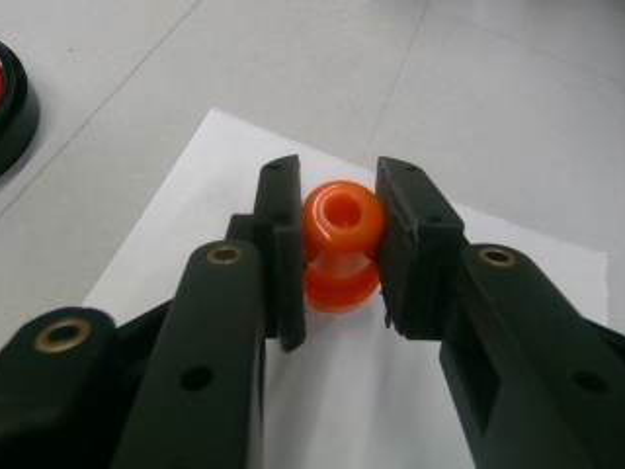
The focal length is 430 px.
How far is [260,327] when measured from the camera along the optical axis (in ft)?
0.206

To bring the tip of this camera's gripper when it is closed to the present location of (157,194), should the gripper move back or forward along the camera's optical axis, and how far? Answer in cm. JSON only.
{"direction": "forward", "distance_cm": 2.5}

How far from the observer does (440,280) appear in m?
0.082

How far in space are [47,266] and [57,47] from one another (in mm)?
91

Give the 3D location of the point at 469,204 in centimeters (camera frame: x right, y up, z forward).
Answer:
(5.6, 1.1, 15.0)

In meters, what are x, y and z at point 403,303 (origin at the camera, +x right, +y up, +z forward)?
(0.018, -0.014, 0.084)

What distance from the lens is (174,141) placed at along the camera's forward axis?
14.4 centimetres

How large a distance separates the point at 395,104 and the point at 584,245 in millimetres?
86

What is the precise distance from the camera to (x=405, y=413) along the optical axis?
113mm

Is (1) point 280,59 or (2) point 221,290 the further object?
(1) point 280,59

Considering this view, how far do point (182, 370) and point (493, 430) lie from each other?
45mm

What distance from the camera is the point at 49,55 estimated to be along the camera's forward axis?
154 millimetres

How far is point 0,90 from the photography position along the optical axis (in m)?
0.127

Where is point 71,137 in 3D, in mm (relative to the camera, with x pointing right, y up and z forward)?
(-79, 32, 138)

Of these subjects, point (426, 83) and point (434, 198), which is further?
point (426, 83)

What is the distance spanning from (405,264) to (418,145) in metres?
0.089

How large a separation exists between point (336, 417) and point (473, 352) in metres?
0.048

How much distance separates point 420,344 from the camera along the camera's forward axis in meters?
0.122

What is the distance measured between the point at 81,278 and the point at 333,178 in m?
0.083

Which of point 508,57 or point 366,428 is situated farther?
point 508,57

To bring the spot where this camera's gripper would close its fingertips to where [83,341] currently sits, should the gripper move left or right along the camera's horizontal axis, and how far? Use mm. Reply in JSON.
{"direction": "left", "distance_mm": 34}

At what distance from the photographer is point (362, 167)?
0.495 feet

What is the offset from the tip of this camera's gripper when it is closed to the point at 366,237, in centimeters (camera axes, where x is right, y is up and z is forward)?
(0.8, -0.5, -1.2)

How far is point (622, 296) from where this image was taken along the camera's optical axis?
0.466 feet

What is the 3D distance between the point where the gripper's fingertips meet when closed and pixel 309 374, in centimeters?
4.3

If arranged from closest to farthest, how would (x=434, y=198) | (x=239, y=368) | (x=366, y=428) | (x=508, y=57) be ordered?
(x=239, y=368), (x=434, y=198), (x=366, y=428), (x=508, y=57)

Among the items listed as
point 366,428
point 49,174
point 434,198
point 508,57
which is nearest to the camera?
point 434,198
